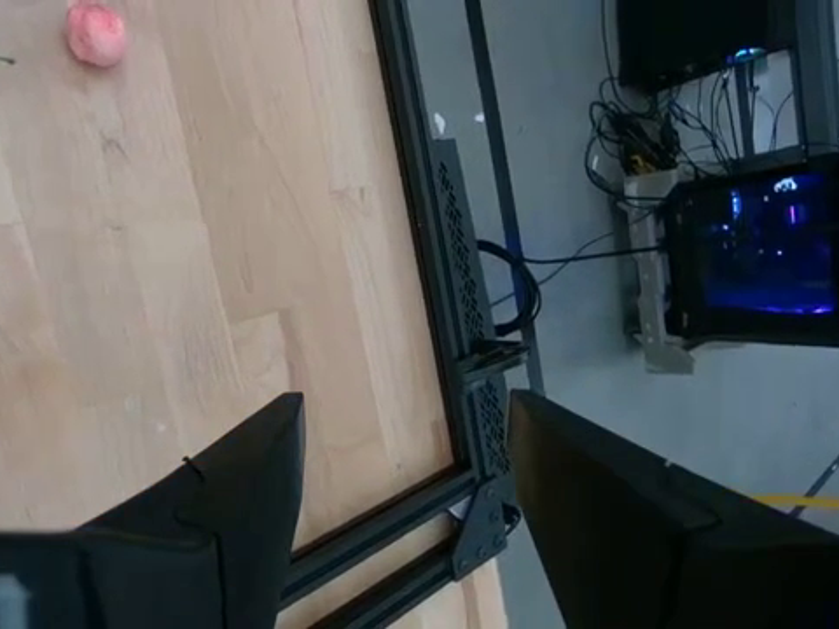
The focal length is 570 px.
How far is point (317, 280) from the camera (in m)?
0.379
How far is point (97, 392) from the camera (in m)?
0.302
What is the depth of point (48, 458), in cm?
28.8
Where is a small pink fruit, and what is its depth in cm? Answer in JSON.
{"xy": [93, 28], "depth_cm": 28.0}
